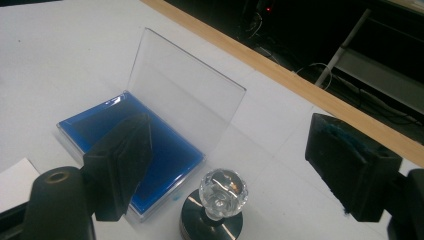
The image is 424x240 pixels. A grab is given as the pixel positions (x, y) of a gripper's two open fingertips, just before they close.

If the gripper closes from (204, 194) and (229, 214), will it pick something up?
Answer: No

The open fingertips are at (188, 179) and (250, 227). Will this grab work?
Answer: Yes

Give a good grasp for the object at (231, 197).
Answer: [[186, 186], [249, 224]]

